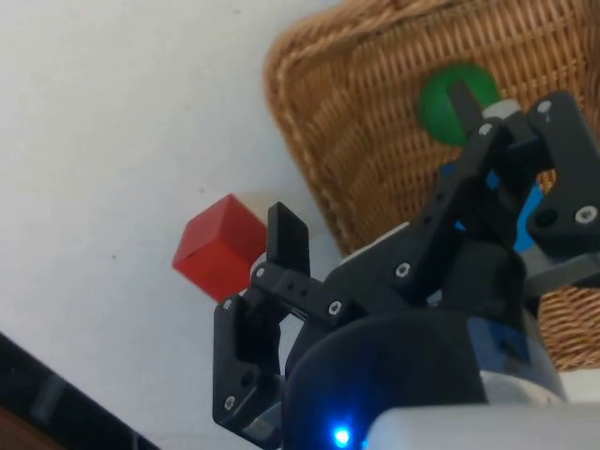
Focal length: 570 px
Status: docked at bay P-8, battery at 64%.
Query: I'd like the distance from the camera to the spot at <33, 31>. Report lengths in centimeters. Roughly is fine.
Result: 35 centimetres
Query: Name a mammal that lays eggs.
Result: The platypus is a mammal that lays eggs.
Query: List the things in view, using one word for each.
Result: basket, ball, cube, gripper, table
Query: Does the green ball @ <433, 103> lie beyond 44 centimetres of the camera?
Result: no
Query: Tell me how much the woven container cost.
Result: Can't tell from the photo.
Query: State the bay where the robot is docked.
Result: Bay P-8
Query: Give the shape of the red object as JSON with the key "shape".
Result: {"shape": "cube"}
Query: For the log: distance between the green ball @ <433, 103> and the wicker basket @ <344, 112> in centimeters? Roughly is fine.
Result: 5 centimetres
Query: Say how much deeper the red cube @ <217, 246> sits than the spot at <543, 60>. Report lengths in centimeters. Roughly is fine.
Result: 7 centimetres
